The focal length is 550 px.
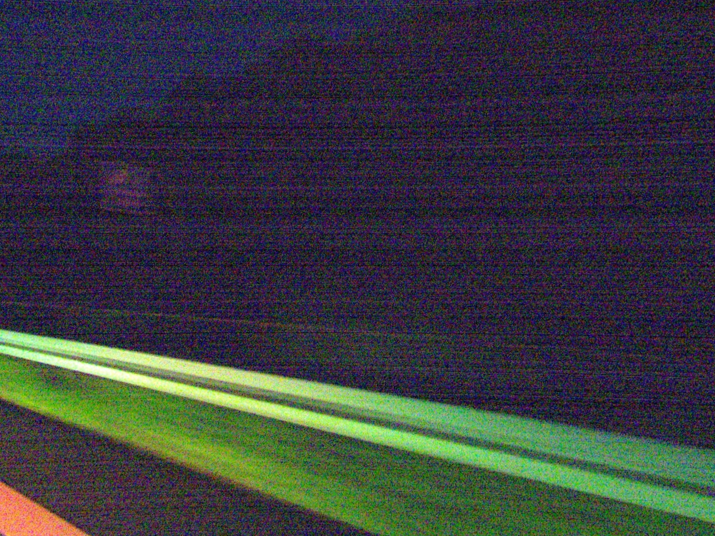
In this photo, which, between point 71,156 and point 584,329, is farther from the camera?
point 71,156

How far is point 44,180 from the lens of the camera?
60713 mm

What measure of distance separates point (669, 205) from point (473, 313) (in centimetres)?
906

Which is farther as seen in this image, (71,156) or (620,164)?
(71,156)

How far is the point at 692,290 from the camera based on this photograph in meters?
23.3

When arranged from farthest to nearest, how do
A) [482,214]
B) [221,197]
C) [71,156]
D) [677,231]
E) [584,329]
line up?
[71,156] → [221,197] → [482,214] → [677,231] → [584,329]

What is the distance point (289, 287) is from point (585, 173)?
1744 cm

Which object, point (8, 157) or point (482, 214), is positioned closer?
point (482, 214)

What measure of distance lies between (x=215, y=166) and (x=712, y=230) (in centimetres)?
3182

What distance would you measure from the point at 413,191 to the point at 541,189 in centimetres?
738

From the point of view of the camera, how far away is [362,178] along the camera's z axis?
102 ft

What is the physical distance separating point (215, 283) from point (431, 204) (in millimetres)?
17219

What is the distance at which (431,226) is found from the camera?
2937 cm

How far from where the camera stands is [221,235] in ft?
129

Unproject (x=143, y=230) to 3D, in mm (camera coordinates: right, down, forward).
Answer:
(-17396, -2963, 43214)

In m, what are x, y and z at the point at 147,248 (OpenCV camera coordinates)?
(-17.60, -1.55, 44.66)

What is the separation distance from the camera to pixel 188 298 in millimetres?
34819

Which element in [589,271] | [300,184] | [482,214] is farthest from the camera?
[300,184]

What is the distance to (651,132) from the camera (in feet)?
78.5

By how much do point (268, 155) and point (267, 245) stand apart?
5704 millimetres

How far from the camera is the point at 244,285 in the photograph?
36.5 m

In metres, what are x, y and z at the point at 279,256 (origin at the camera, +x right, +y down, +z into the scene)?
(-5.18, -0.74, 35.98)

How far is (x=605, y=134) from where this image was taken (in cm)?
2501
